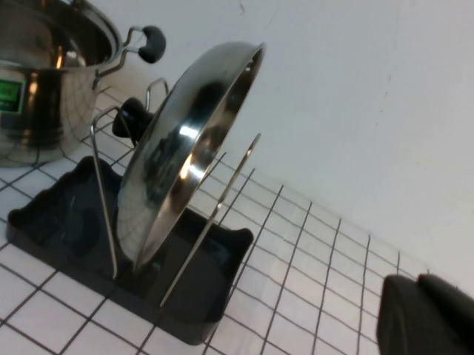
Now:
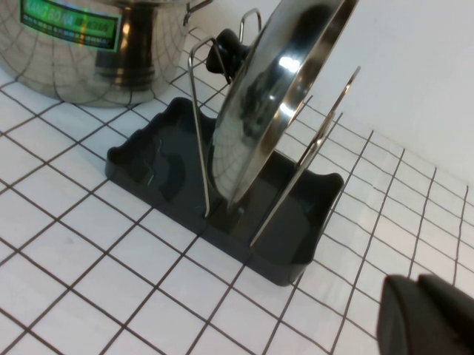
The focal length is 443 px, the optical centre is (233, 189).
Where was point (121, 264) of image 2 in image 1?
[20, 333]
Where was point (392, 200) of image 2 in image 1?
[301, 251]
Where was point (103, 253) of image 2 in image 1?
[1, 322]
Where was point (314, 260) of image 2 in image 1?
[226, 316]
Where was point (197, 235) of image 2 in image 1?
[105, 297]
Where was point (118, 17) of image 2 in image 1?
[22, 82]
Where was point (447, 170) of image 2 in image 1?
[350, 221]
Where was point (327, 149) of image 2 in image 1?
[240, 203]
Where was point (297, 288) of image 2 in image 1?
[209, 346]
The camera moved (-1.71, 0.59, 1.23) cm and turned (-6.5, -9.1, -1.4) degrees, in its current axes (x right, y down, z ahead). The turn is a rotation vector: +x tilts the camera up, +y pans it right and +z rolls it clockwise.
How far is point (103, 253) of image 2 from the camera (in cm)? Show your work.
Match in image 1: (1, 322)
Lens distortion: small
With the camera's turn undone = (1, 322) rotated by (6.5, 9.1, 1.4) degrees = (87, 258)
Shift in x = 87 - 103 = -16 px
Pixels from centre = 87 - 233 = -146 px
Depth = (focal length × move right - pixels from centre × move ahead) / shift = (443 × (-1.71) - (-146) × 1.23) / (-16) = (-757.53 - (-179.58)) / (-16) = -577.95 / (-16) = 36.1 cm
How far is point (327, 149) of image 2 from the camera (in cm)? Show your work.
Match in image 1: (240, 203)
Lens distortion: small
With the camera's turn undone = (240, 203) rotated by (6.5, 9.1, 1.4) degrees = (312, 153)
Shift in x = 312 - 327 = -15 px
Pixels from centre = 312 - 233 = 79 px
Depth = (focal length × move right - pixels from centre × move ahead) / shift = (443 × (-1.71) - 79 × 1.23) / (-15) = (-757.53 - 97.17) / (-15) = -854.7 / (-15) = 57.0 cm
